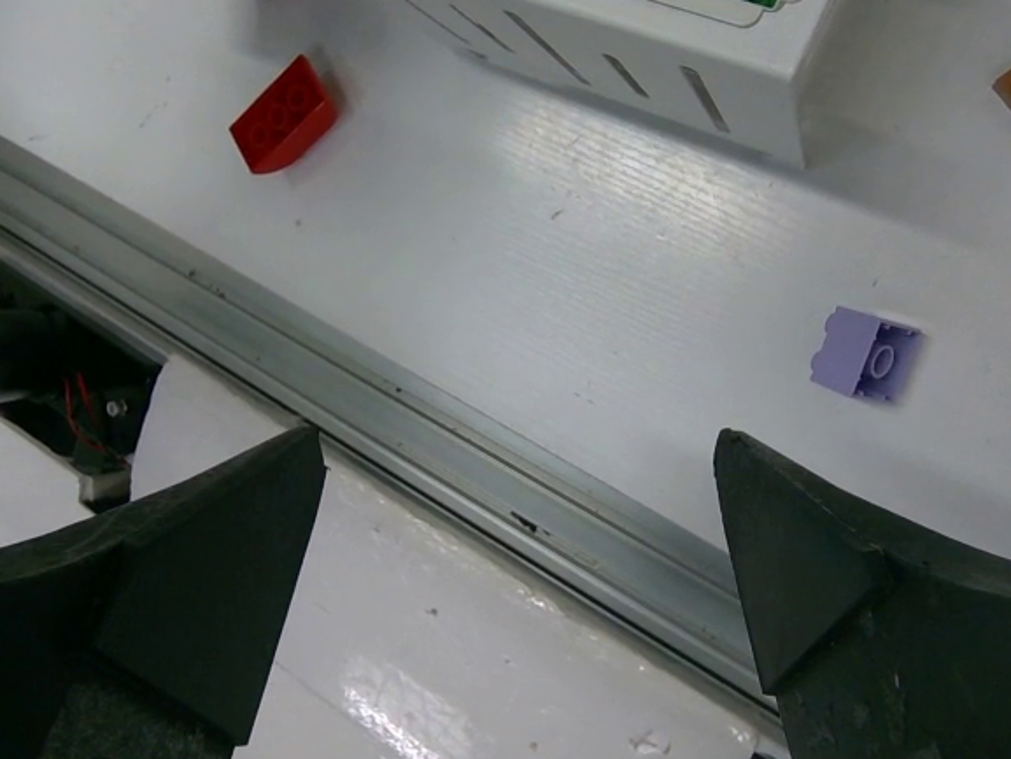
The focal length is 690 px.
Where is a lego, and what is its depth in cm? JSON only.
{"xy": [868, 353], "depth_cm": 25.5}
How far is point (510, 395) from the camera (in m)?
0.35
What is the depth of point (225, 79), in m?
0.41
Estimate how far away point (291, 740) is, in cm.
43.4
